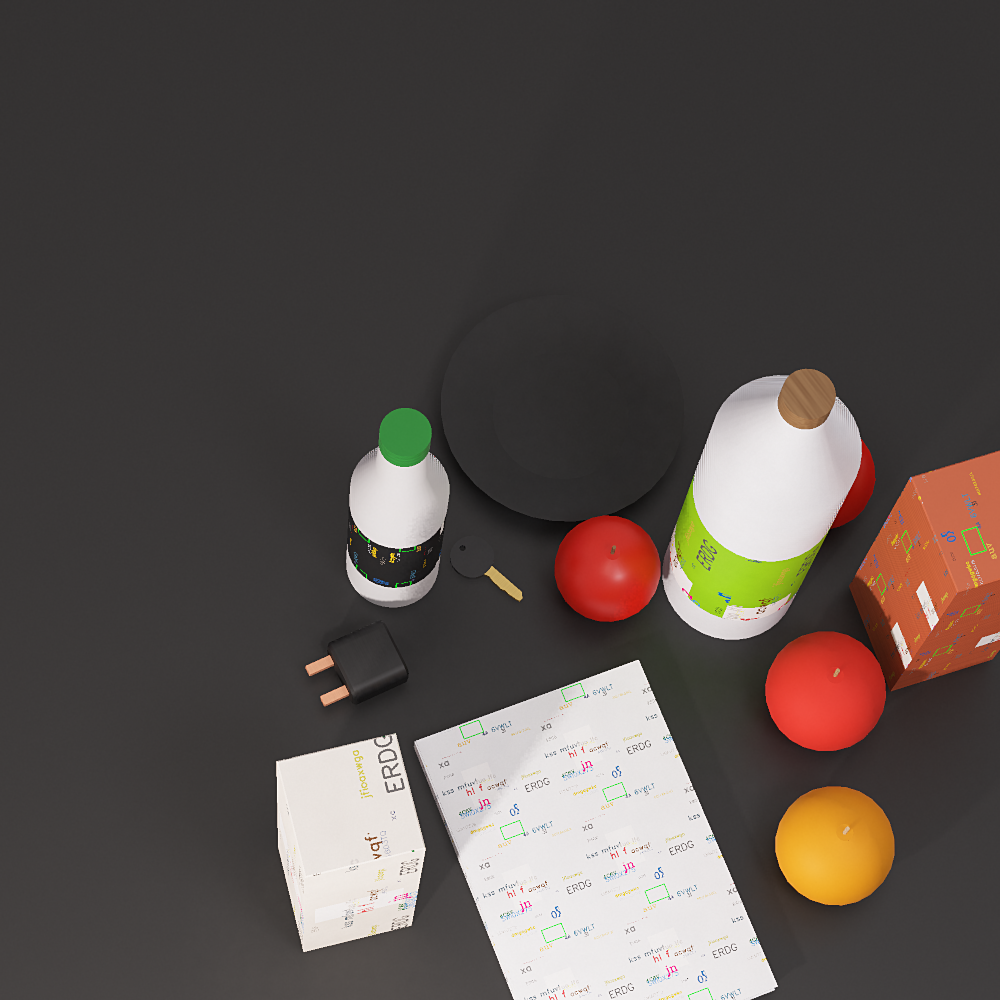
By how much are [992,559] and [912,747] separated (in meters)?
0.211

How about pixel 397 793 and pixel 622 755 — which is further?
pixel 622 755

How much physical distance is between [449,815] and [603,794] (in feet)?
0.321

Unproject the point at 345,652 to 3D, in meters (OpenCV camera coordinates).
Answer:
(-0.097, 0.096, 1.829)

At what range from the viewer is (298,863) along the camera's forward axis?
162.5 cm

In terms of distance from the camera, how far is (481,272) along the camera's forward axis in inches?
76.92

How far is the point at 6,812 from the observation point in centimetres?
180.4

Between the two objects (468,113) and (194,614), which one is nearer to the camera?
(194,614)

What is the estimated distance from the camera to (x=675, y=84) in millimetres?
2013

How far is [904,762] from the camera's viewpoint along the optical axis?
1.855m

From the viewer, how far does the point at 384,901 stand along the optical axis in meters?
1.708

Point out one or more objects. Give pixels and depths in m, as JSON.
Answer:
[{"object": "charger", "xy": [363, 664], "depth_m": 1.827}]

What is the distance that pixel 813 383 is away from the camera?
5.255 ft

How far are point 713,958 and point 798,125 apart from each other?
589mm

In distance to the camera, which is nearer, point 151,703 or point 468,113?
point 151,703

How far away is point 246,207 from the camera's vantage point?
1.959 meters

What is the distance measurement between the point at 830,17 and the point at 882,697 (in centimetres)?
51.4

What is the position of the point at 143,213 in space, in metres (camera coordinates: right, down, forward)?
(-0.240, -0.193, 1.952)
